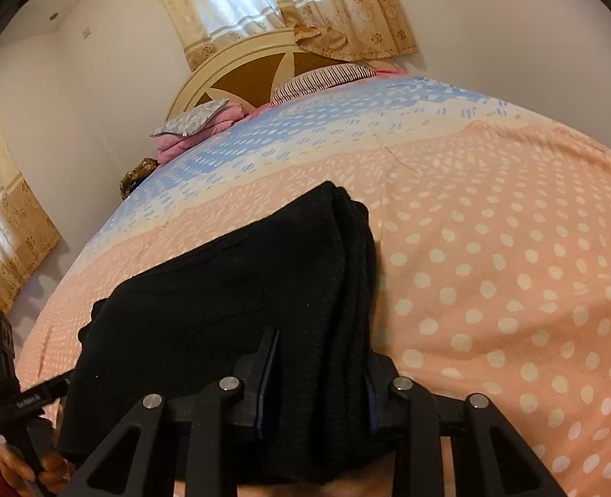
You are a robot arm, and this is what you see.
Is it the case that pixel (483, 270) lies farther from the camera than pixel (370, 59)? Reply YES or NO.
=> NO.
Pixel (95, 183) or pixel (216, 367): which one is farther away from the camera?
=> Looks like pixel (95, 183).
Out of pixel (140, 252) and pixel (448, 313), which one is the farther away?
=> Pixel (140, 252) is more distant.
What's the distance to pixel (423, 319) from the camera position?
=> It's 11.2cm away.
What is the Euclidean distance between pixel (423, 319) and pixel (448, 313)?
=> About 1.3cm apart.
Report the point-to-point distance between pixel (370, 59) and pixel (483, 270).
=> approx 177.0cm
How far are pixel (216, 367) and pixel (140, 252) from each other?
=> Approximately 38.0cm.
